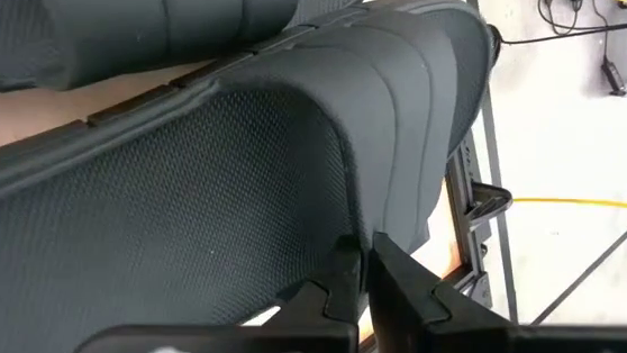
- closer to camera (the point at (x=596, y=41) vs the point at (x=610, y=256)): point at (x=596, y=41)
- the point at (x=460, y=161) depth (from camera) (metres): 0.42
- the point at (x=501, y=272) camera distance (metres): 1.95
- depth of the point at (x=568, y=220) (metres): 2.18
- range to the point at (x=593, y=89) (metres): 2.10
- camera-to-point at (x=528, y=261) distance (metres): 2.06
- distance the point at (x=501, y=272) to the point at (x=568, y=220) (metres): 0.64
